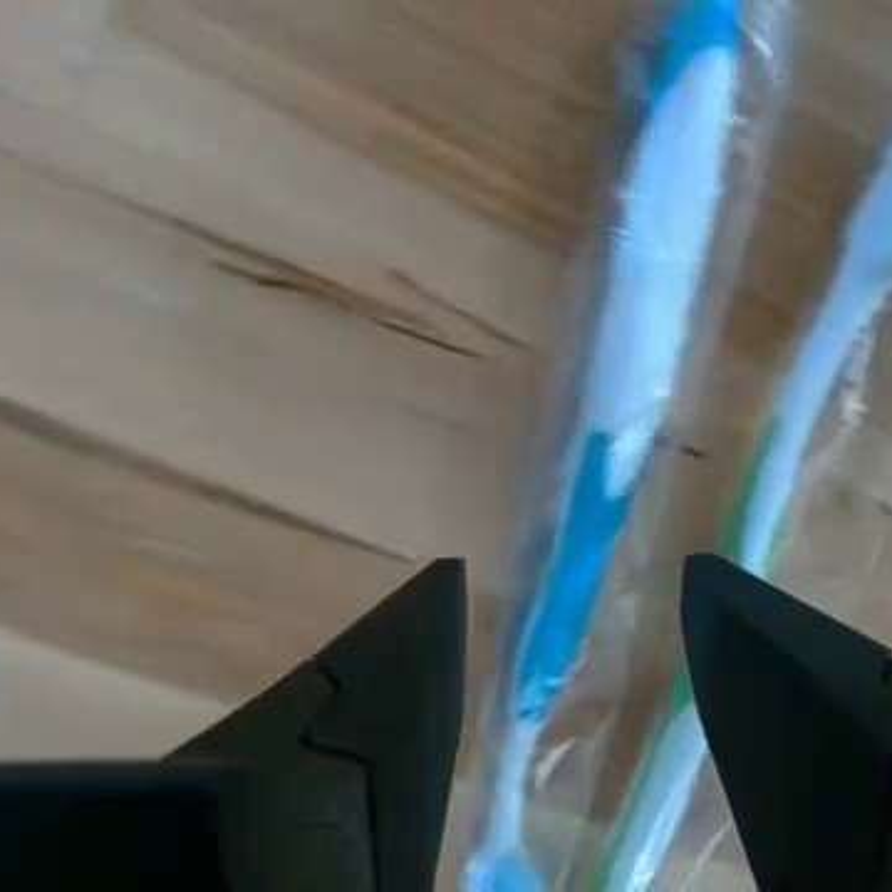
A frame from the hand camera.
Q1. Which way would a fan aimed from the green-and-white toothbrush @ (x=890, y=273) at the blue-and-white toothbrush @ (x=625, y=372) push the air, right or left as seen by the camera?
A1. Left.

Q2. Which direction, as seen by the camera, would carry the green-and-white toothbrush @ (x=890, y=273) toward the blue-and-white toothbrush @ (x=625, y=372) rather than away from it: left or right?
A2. Left.

